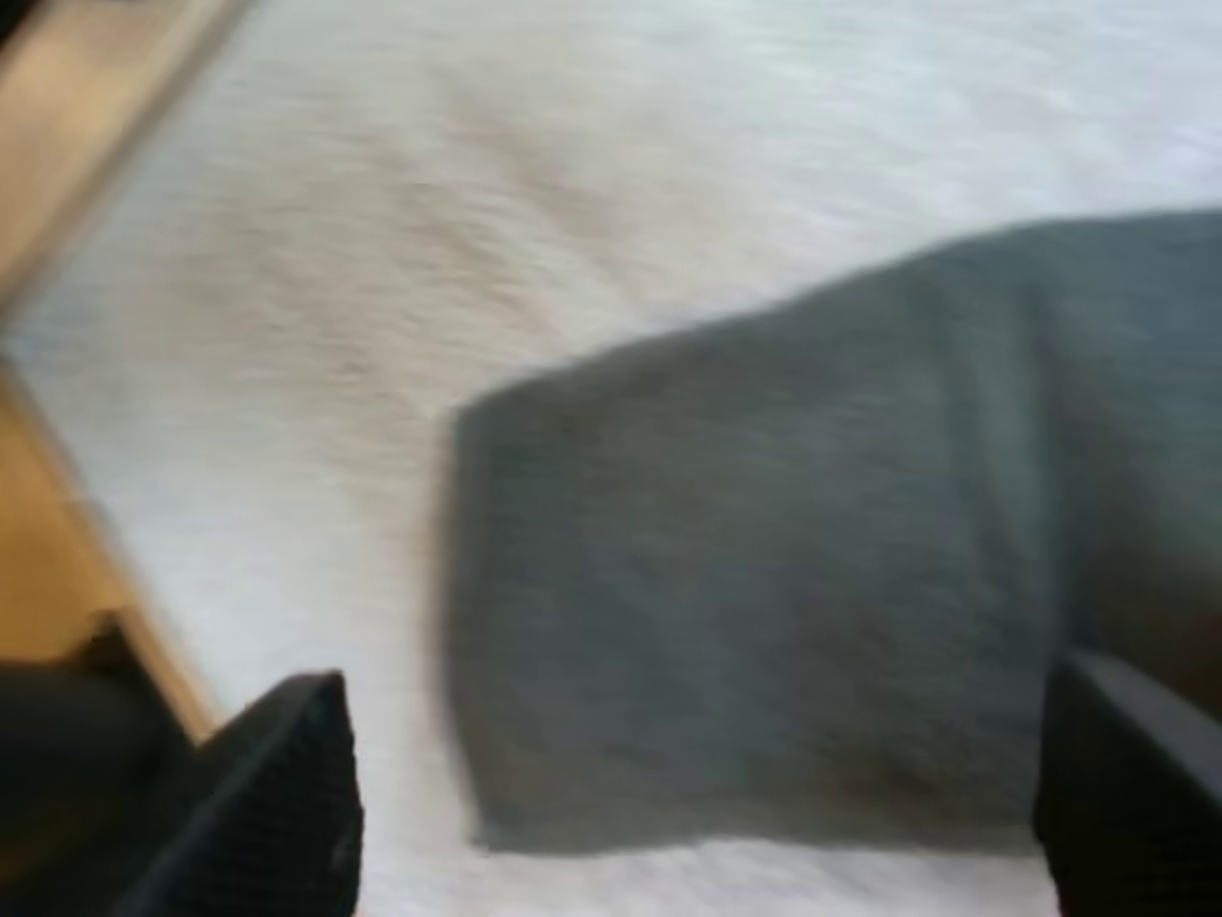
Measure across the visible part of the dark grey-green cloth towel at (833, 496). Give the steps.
Physical size ~ 14.5 cm
Endpoints: (832, 287), (837, 843)
Size in pixels = sqrt((837 - 832)**2 + (843 - 287)**2) = 556 px
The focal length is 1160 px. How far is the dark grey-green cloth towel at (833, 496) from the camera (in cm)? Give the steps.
Distance = focal length * physical size / size in pixels = 1160 * 14.5 / 556 = 30.3 cm
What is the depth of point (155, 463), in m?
0.410
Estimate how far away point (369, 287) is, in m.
0.387
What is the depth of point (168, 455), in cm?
40.8
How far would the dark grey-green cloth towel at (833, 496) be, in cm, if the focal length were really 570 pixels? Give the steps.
Distance = focal length * physical size / size in pixels = 570 * 14.5 / 556 = 14.9 cm
